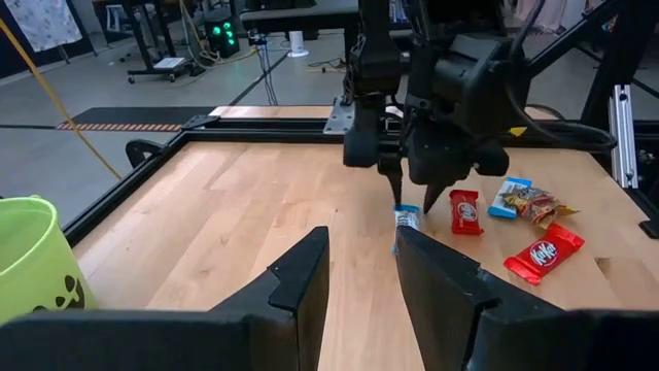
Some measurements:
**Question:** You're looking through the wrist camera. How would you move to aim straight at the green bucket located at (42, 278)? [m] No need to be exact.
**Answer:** 0.25 m to the left, 0.11 m down

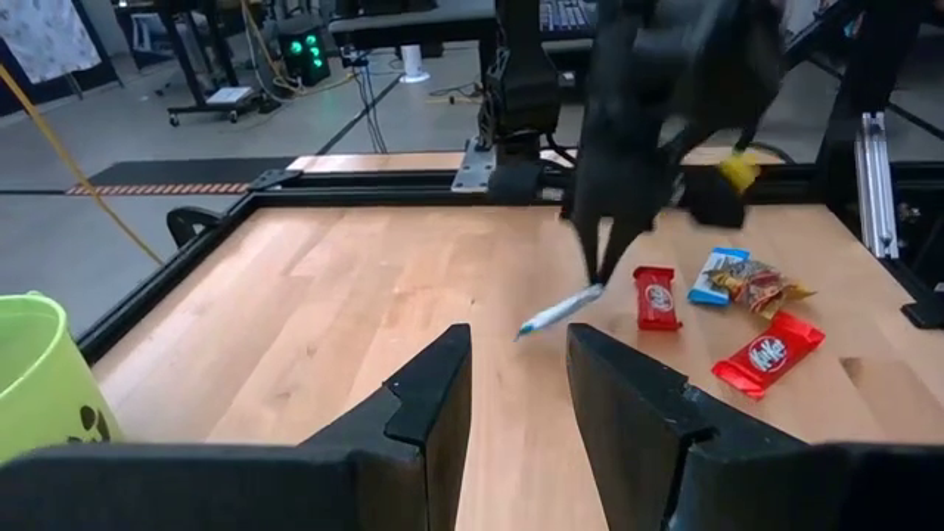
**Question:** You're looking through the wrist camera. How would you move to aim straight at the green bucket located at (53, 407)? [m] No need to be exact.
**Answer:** 0.26 m to the left, 0.12 m down

